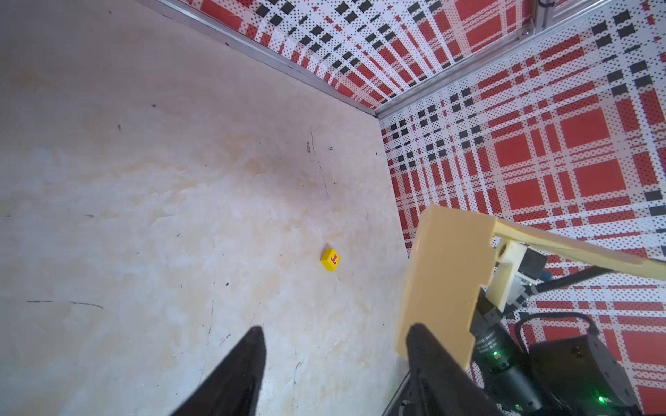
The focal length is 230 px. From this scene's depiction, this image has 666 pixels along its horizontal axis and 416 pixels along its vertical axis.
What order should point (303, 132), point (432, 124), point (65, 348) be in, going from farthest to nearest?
point (432, 124)
point (303, 132)
point (65, 348)

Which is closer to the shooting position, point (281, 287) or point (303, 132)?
point (281, 287)

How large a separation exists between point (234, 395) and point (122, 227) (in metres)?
0.265

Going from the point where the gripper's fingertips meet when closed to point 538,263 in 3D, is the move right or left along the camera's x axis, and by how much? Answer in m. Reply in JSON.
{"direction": "right", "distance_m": 0.242}

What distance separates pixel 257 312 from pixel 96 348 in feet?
0.539

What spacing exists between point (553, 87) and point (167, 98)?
81.7cm

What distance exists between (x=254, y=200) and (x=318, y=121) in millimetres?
258

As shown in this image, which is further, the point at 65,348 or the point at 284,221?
the point at 284,221

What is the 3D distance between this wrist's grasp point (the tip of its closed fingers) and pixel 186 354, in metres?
0.264

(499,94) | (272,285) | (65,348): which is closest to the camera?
(65,348)

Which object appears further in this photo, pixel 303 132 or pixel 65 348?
pixel 303 132

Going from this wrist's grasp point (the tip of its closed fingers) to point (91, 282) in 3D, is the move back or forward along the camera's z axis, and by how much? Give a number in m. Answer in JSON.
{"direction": "forward", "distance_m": 0.126}

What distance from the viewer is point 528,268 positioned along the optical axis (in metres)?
0.284

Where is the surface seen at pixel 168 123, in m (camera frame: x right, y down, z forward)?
(-0.216, -0.097, 0.299)

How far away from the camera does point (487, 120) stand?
2.193ft

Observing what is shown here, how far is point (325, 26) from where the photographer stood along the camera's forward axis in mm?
486

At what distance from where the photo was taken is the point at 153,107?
0.950 ft

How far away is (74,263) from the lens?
214 millimetres

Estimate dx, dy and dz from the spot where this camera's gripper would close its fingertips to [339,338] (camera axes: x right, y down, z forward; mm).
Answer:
(3, 190, 358)

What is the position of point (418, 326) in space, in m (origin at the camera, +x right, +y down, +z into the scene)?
(0.032, 0.044, 0.092)

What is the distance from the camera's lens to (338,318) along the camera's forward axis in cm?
46.2

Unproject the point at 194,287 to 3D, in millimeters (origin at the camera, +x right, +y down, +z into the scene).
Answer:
(-174, 93, 284)

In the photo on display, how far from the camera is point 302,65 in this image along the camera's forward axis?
1.854ft

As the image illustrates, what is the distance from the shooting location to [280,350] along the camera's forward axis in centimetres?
35.4

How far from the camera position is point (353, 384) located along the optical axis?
45.7 centimetres

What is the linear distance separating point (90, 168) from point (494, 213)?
2.706ft

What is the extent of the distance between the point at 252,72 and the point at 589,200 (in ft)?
2.586
